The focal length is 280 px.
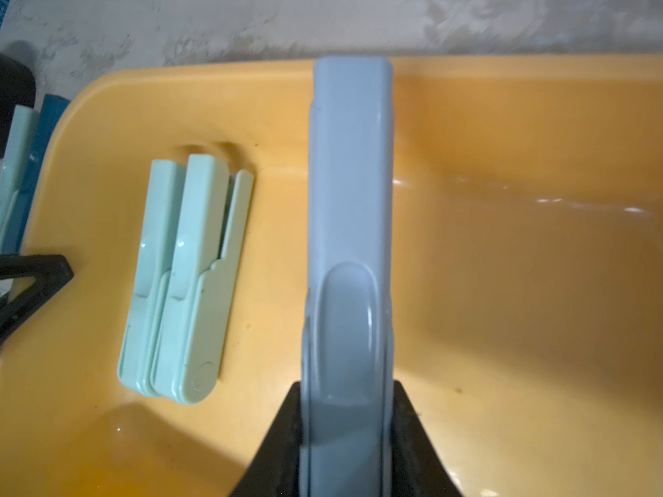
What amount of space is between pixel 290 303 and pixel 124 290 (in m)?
0.125

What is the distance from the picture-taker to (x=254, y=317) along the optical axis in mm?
191

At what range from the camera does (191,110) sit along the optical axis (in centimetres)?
16.7

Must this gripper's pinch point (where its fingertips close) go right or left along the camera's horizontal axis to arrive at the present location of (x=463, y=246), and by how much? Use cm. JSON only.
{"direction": "right", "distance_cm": 6.9}

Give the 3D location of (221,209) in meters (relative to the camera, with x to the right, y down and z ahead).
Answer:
(-0.071, -0.024, 0.186)

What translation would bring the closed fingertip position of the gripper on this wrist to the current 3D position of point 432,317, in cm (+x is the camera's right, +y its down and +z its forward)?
(5.2, -1.4, 6.0)

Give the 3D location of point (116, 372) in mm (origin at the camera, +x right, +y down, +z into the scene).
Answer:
(-157, 85, 212)

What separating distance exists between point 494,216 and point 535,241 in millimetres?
23

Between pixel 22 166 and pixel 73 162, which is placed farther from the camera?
pixel 22 166

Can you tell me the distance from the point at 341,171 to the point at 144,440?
23.8 centimetres

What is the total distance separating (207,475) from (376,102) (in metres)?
0.230

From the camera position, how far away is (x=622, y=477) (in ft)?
0.399

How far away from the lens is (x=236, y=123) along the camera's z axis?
0.165 meters

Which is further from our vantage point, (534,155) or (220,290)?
(220,290)

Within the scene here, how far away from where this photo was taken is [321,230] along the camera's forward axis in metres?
0.083

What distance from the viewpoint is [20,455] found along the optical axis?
17.3 cm

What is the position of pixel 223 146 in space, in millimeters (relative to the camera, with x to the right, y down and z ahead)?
(-73, -65, 193)

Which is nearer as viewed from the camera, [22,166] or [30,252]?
[30,252]

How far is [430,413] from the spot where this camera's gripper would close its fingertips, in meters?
0.082

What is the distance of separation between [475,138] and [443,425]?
0.137 m

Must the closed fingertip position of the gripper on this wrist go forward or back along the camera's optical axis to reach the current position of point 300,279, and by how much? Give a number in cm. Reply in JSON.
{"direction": "forward", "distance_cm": 8.7}

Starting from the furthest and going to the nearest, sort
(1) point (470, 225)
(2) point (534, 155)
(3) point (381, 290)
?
(1) point (470, 225) > (2) point (534, 155) > (3) point (381, 290)

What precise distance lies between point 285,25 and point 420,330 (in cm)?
22.7

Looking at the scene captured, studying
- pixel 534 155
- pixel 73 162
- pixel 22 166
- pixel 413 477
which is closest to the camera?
pixel 413 477

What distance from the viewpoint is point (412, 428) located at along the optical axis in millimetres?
73

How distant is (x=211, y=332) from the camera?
186 millimetres

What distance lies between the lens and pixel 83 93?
0.167m
